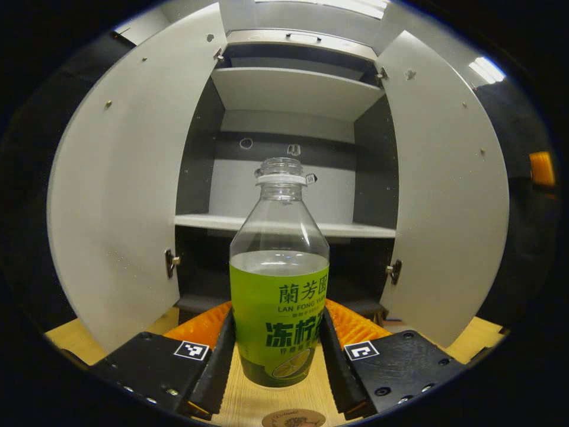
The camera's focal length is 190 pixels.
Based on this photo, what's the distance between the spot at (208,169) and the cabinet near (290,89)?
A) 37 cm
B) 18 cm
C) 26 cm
A)

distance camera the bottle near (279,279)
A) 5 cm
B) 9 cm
B)

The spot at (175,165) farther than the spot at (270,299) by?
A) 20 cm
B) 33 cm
A)

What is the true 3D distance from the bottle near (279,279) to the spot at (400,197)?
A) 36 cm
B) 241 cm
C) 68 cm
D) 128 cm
A)

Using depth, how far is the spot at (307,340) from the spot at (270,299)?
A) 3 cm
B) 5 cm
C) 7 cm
B)

